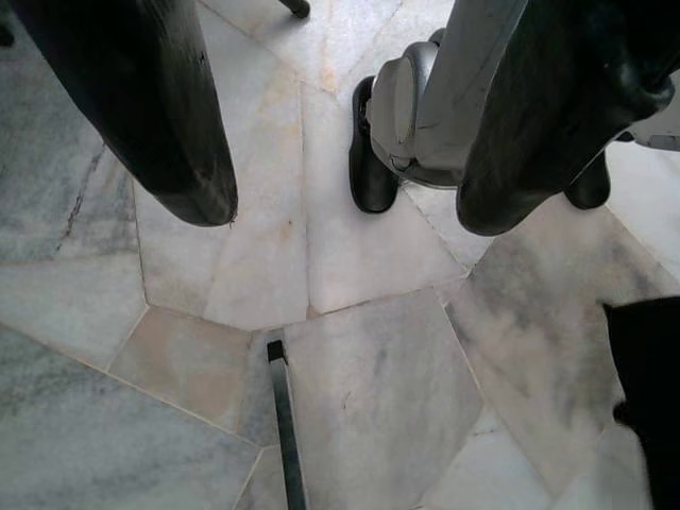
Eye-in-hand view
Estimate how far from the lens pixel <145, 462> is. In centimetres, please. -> roughly 58.9cm
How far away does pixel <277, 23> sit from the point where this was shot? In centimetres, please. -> roughly 60.1cm
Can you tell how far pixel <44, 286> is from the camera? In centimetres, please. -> roughly 58.7cm
